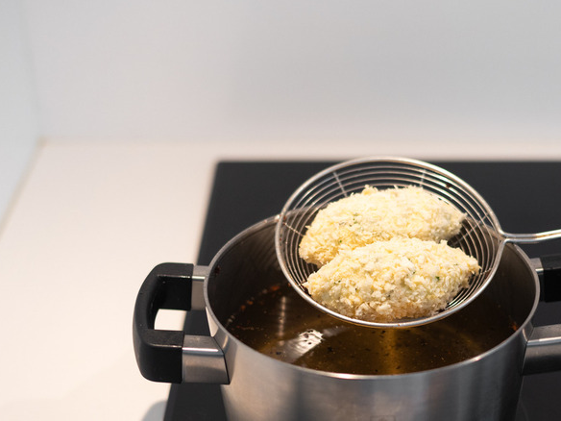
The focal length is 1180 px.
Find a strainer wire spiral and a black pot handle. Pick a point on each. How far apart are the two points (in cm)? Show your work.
Strainer wire spiral: at (388, 178), depth ≈ 79.1 cm
Black pot handle: at (145, 311), depth ≈ 67.7 cm
Difference across the image ≈ 16.2 cm
Depth difference = 79.1 - 67.7 = 11.4 cm
Straight-line distance = √(difference across the image² + depth difference²) = √(16.2² + 11.4²) = 19.8 cm
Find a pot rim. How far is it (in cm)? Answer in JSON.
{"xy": [359, 377], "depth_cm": 61.4}
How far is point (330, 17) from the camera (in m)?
0.99
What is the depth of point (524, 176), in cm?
99.2
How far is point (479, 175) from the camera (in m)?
0.99
